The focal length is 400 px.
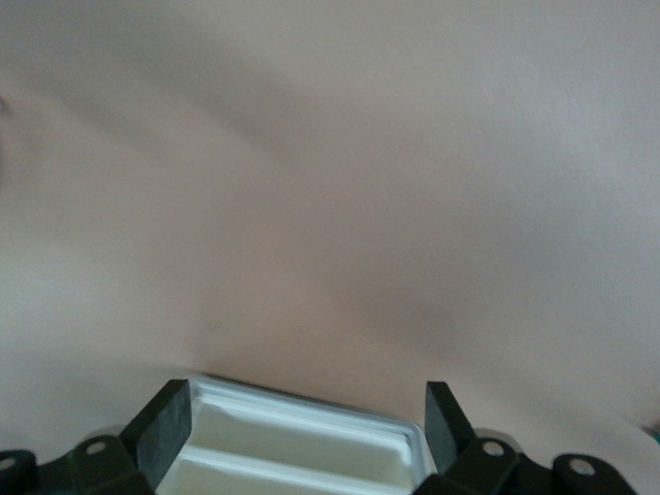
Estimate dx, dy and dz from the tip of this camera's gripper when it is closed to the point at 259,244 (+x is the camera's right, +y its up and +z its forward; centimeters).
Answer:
(-5.7, 6.9, 20.2)

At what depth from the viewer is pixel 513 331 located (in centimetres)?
40.1

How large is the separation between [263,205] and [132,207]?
0.390ft

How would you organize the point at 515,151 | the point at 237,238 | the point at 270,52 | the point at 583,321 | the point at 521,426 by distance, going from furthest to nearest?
the point at 521,426 → the point at 583,321 → the point at 237,238 → the point at 515,151 → the point at 270,52

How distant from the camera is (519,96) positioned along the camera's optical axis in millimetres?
286

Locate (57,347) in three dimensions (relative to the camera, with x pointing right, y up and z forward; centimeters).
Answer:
(-31.9, -11.0, 45.7)

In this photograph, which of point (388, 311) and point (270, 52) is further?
point (388, 311)

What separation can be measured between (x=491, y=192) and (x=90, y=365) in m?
0.478

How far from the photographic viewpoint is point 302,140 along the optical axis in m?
0.313

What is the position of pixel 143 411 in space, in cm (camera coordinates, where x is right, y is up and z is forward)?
(-5.9, -5.0, 12.4)

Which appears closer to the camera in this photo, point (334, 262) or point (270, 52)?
point (270, 52)

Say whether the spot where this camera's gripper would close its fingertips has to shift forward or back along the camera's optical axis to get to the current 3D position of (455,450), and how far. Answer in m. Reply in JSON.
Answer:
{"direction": "back", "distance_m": 0.049}

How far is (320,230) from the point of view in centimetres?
35.4

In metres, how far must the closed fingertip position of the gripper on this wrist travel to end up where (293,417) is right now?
0.325

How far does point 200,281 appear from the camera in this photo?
39.3 centimetres

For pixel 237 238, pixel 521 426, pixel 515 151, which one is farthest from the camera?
pixel 521 426

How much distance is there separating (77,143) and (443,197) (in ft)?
0.999

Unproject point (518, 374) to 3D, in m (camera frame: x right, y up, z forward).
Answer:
(0.201, -0.134, 0.432)

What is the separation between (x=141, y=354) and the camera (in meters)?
0.453

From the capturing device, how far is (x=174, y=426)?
13.5 centimetres

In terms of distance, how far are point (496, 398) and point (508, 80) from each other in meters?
0.343

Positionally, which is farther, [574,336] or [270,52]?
[574,336]

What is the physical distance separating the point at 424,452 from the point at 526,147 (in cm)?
35.4

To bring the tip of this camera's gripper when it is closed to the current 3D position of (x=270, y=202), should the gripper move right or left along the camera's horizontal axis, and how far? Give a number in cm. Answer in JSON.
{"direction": "left", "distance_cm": 4.3}

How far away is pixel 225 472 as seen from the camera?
40.1 centimetres

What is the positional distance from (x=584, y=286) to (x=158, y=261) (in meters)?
0.401

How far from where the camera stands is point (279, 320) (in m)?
0.412
